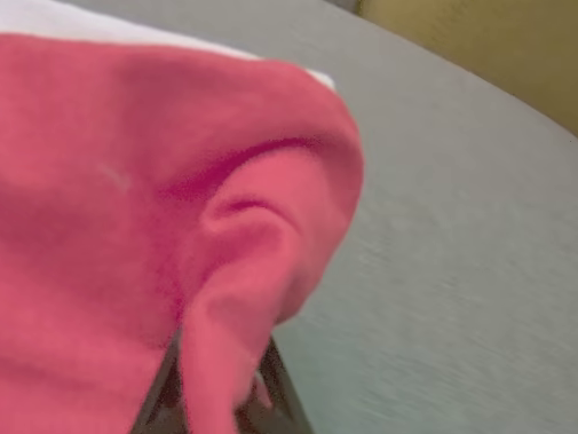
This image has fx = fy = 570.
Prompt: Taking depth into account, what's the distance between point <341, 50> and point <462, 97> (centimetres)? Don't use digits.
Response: eight centimetres

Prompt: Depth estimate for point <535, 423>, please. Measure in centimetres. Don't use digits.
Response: twenty-one centimetres

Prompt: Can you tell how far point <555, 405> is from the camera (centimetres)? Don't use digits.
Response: twenty-two centimetres

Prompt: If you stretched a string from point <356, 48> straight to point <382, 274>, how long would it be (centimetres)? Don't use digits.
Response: fourteen centimetres

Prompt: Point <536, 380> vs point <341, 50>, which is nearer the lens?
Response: point <536, 380>

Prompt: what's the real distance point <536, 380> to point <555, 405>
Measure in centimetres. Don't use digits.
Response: one centimetre

